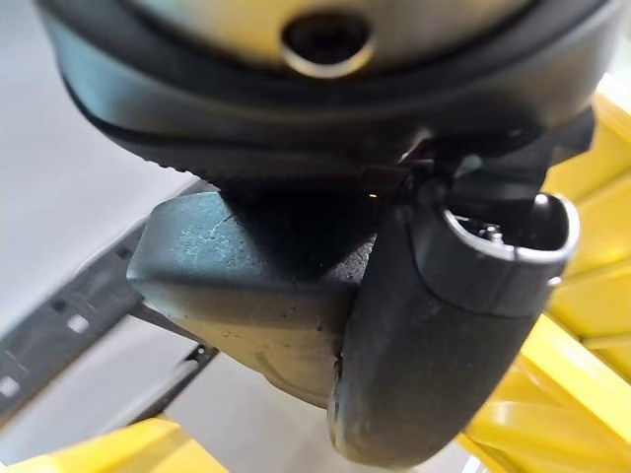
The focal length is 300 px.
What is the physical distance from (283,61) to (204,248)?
0.054 meters

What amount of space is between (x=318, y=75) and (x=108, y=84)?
0.116 ft

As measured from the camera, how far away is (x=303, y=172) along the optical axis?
66mm

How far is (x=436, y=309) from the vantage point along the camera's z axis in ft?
0.201

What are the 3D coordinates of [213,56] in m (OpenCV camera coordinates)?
(-0.018, -0.029, 0.046)

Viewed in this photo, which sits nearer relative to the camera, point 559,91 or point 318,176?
point 559,91

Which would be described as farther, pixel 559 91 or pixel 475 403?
pixel 475 403

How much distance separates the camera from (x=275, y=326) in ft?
0.270

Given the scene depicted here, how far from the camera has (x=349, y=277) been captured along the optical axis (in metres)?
0.074

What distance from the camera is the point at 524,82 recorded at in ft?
0.151

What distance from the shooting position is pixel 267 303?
0.077 meters

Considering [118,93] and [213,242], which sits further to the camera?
[213,242]

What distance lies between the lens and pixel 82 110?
5.9 cm

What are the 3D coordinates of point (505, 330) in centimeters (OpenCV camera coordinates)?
(3.7, 1.7, 6.3)

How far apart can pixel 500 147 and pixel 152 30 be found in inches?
2.39

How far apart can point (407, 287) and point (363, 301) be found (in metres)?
0.014

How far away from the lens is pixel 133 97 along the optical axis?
5.1 cm

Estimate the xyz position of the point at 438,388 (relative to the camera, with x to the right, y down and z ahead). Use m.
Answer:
(0.027, 0.035, 0.074)

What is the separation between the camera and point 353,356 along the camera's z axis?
79 mm

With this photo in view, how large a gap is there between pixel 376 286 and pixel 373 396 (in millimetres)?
33
